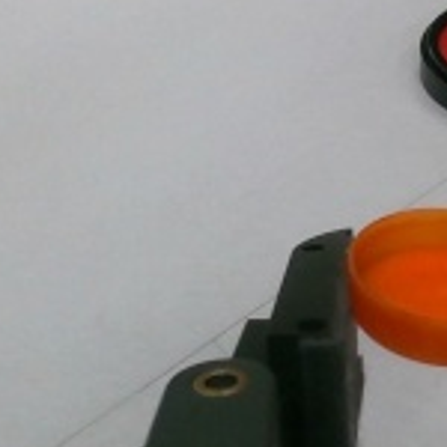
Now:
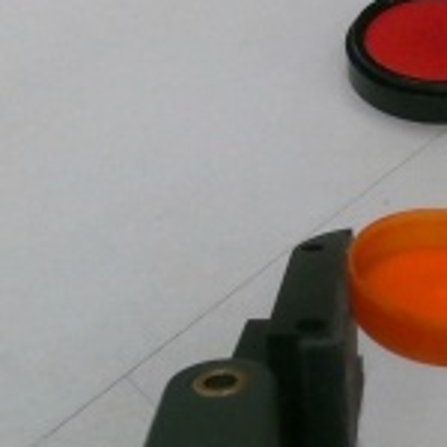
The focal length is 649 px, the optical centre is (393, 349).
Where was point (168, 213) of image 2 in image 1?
[251, 194]
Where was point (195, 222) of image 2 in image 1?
[276, 204]
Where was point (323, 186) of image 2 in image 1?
[396, 178]
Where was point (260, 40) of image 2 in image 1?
[336, 40]
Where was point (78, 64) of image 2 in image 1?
[164, 53]
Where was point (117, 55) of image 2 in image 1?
[201, 47]
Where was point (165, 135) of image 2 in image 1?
[247, 123]
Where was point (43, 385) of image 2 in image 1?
[136, 344]
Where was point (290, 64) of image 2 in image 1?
[364, 64]
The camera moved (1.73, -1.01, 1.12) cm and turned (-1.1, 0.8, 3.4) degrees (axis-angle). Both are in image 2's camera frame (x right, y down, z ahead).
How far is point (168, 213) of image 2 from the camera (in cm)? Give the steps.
Match in image 1: (251, 194)
Lens distortion: small
Without the rotation = (251, 194) rotated by (1.1, -0.8, -3.4) degrees = (231, 189)
Disparity in x = 231 - 168 = 63 px
Pixels from centre = 231 - 393 = -162 px
Depth = (focal length * move right - pixels from centre * move ahead) / disparity = (649 * 1.73 - (-162) * 1.12) / 63 = (1122.77 - (-181.44)) / 63 = 1304.21 / 63 = 20.7 cm
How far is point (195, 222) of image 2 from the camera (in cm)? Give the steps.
Match in image 1: (276, 204)
Lens distortion: small
Without the rotation = (276, 204) rotated by (1.1, -0.8, -3.4) degrees = (257, 198)
Disparity in x = 257 - 195 = 62 px
Pixels from centre = 257 - 393 = -136 px
Depth = (focal length * move right - pixels from centre * move ahead) / disparity = (649 * 1.73 - (-136) * 1.12) / 62 = (1122.77 - (-152.32)) / 62 = 1275.09 / 62 = 20.6 cm
